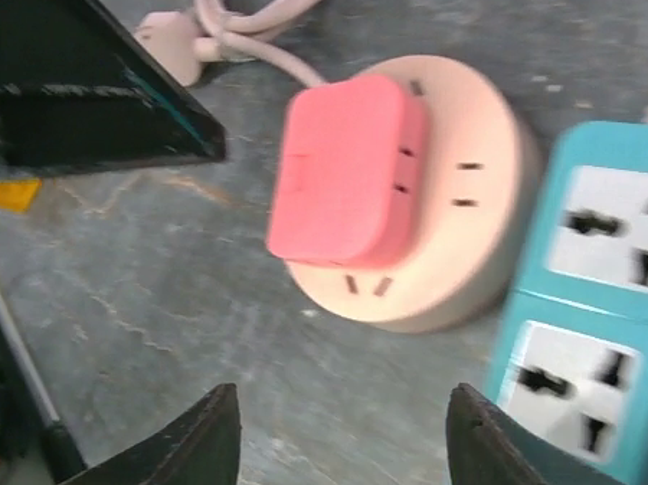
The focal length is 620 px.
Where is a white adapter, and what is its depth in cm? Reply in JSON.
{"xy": [414, 295], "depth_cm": 21.3}
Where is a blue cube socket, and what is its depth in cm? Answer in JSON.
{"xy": [630, 219], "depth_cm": 17.7}
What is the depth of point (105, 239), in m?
0.365
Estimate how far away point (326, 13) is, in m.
0.294
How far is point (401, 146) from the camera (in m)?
0.204
